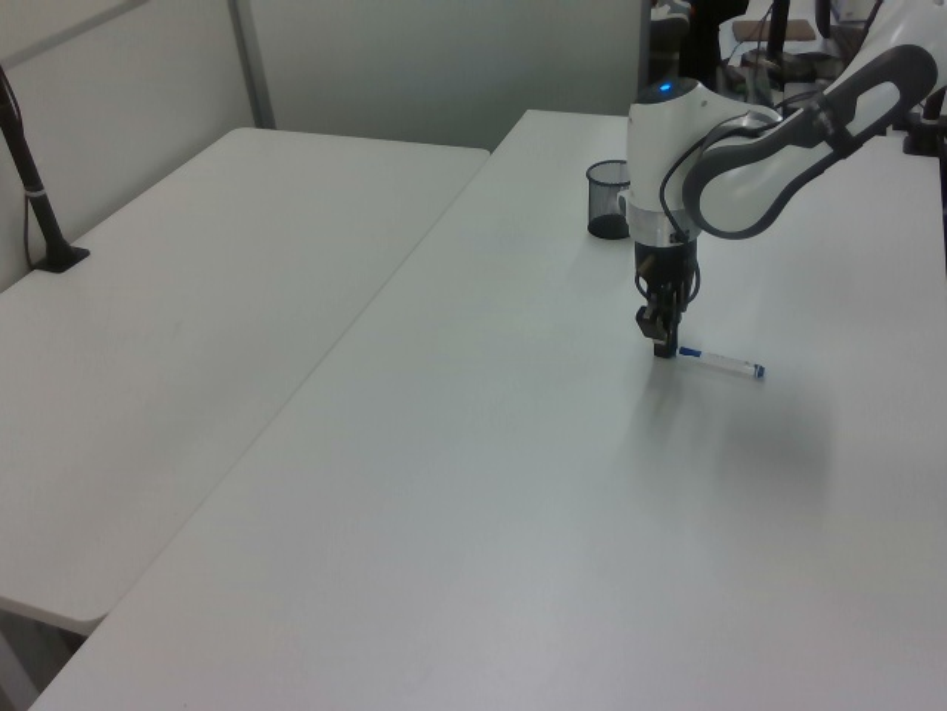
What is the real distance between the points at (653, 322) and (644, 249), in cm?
8.9
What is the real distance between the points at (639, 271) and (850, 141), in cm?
31.3
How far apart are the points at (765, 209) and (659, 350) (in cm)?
31.1
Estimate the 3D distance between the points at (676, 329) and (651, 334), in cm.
5.4
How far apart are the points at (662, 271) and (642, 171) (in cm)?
13.4
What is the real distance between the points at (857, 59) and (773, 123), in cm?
13.1
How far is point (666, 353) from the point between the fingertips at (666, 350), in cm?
1.9
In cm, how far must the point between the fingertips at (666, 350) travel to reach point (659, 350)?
2.5
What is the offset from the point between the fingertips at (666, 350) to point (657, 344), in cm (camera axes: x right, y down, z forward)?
-1.7, -0.8, -2.7
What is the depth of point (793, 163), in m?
0.88
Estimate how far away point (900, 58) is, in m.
0.82
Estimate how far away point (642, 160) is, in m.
1.01
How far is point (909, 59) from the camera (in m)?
0.81
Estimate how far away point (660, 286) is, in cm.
110.1
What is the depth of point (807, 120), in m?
0.86
